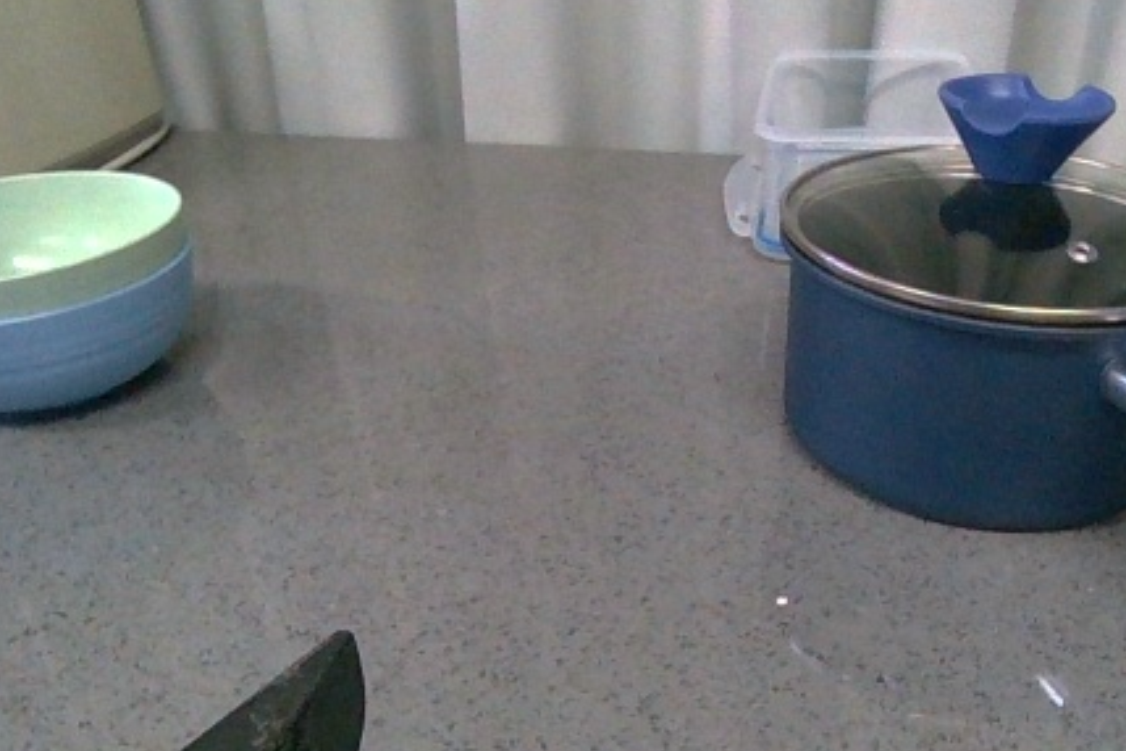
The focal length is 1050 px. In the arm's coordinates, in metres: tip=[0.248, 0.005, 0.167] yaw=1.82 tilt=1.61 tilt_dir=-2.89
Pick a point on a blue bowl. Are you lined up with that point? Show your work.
Blue bowl: at (51, 361)
Going straight down, the gripper lands: below the picture
Offset right in the picture ≈ -0.264 m
Offset up in the picture ≈ 0.296 m
Picture right, in the arm's axes = (cos(yaw), sin(yaw)) = (cos(1.82), sin(1.82)) = (-0.247, 0.969)
Picture up, in the arm's axes = (-sin(yaw), cos(yaw)) = (-0.969, -0.247)
Move = offset right × picture right + offset up × picture up = -0.264 × (-0.247, 0.969) + 0.296 × (-0.969, -0.247) = (-0.222, -0.329) m
New position = tip + move = (0.248, 0.005) + (-0.222, -0.329) = (0.026, -0.324) m
Distance to move = √((-0.222)² + (-0.329)²) = 0.397 m
Lined up (within 0.02 m)? 0.397 ≥ 0.02, so no
